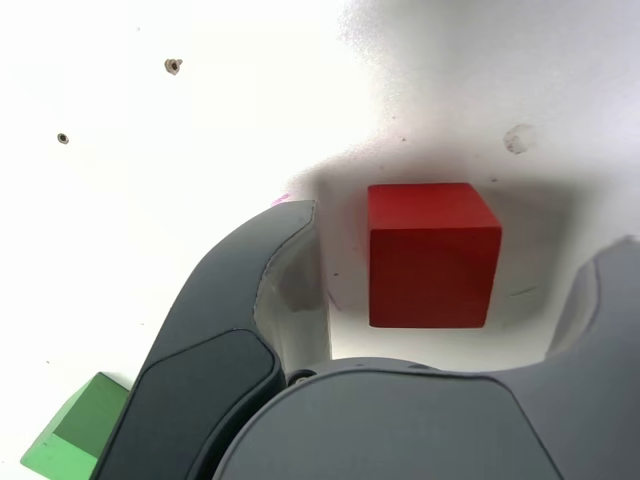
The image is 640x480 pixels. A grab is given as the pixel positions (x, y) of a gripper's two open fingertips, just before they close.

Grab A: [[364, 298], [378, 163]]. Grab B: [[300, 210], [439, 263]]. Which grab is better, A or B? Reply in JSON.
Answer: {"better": "A", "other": "finger_hits_object"}

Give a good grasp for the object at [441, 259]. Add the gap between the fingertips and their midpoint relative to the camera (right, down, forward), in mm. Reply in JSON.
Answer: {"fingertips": [[327, 268], [506, 272]], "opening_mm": 73, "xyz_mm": [40, 12, 160]}

